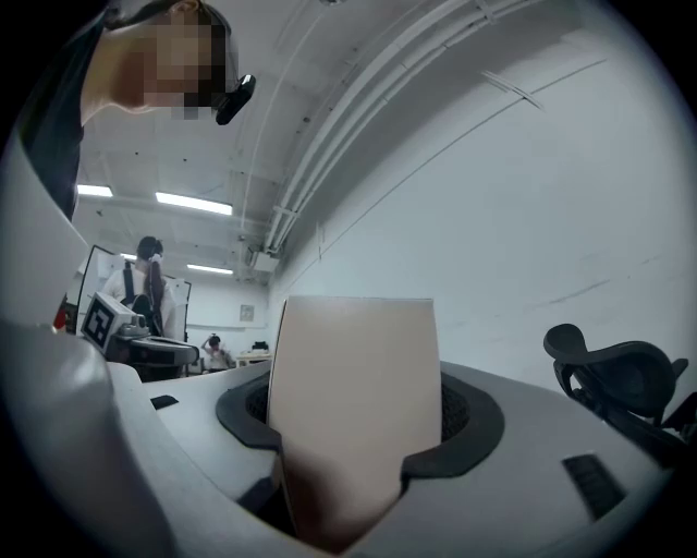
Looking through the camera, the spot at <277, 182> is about 2.46 m away.
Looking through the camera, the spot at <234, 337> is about 4.65 m away.
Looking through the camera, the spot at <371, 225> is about 1.38 m away.
